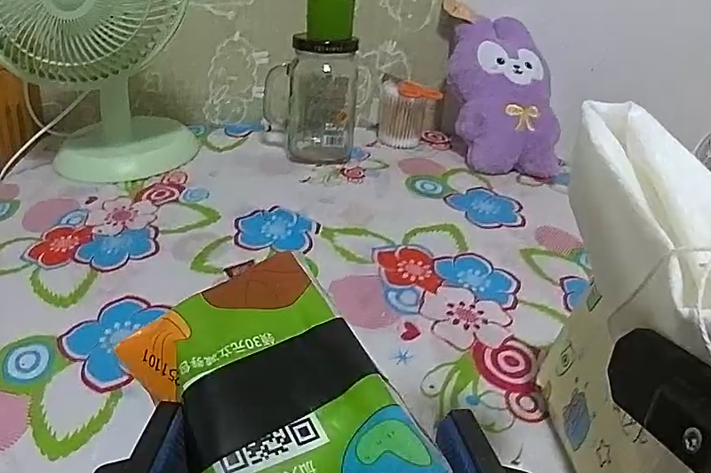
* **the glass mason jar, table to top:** 12.8cm
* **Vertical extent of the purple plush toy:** 15.0cm
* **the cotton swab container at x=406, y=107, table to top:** 7.9cm
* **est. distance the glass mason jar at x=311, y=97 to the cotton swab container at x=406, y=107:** 13.2cm
